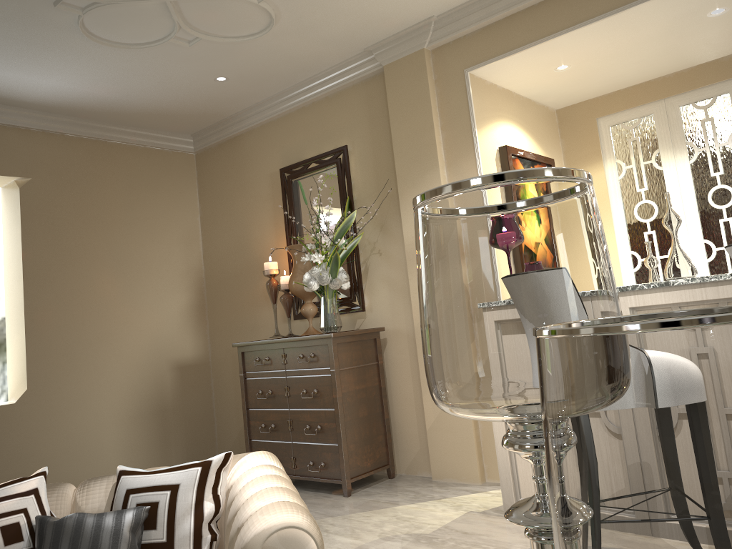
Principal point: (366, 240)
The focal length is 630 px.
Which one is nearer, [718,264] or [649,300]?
[649,300]

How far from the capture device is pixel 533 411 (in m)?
0.70

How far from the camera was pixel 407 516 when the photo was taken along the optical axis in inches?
107

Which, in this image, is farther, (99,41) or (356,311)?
(356,311)

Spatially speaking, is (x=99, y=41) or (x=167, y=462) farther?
(x=167, y=462)

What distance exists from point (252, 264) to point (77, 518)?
3.15 metres

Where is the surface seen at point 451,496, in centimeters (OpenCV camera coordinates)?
(40, 119, 296)

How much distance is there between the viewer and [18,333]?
12.4 ft

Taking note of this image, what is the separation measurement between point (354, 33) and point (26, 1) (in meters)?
1.56

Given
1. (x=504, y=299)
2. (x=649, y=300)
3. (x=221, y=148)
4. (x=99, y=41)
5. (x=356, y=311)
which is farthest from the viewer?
(x=221, y=148)

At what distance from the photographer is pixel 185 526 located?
128cm

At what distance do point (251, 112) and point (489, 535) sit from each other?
10.1 feet

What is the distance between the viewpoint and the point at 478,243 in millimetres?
733

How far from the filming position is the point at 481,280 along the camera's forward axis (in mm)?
727

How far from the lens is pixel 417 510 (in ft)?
9.20

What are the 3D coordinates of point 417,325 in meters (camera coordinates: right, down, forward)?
(0.27, 0.45, 3.36)

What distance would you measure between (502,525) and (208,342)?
2776 millimetres

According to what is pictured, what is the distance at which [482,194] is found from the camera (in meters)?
0.74

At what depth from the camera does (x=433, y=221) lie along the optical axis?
78 cm

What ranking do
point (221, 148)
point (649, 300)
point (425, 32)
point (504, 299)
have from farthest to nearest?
point (221, 148) → point (425, 32) → point (649, 300) → point (504, 299)

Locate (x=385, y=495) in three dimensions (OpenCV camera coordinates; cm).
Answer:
(10, 125, 310)

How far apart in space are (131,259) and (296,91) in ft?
5.23

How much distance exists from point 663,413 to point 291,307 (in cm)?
341
